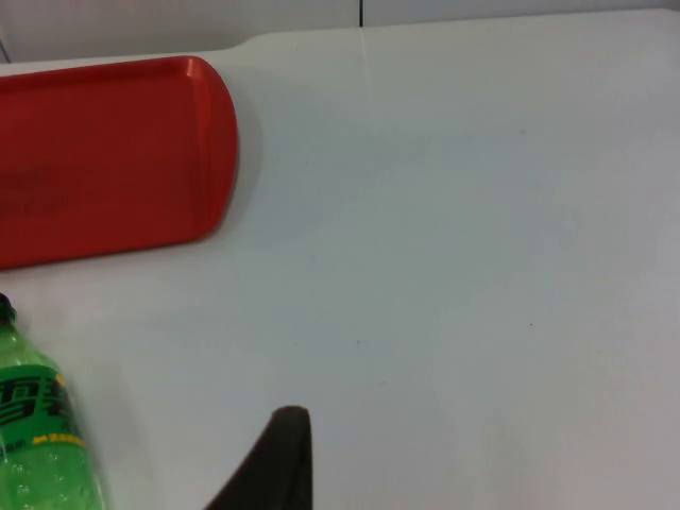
[request] Which of pixel (x=142, y=447) and pixel (x=158, y=254) is at the greater distance from the camera?
[reply] Pixel (x=158, y=254) is the more distant one.
[request] Work out how far pixel (x=429, y=133) is from the camera's viewpoint.
[reply] About 61.1 cm from the camera.
[request] How much distance separates the camera from pixel (x=63, y=356)?
[reply] Pixel (x=63, y=356) sits about 46.2 cm away.
